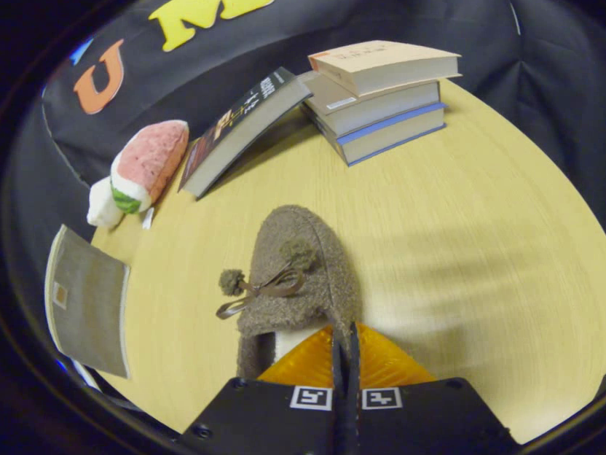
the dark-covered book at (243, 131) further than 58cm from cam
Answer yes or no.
no
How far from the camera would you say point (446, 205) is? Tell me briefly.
Its depth is about 19.1cm.
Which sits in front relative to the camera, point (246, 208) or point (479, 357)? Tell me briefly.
Point (479, 357), I think.
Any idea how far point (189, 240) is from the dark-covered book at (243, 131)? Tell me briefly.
That's roughly 18.8cm.
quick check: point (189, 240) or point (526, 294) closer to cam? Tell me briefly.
Closer: point (526, 294)
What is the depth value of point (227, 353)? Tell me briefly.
18.0cm.
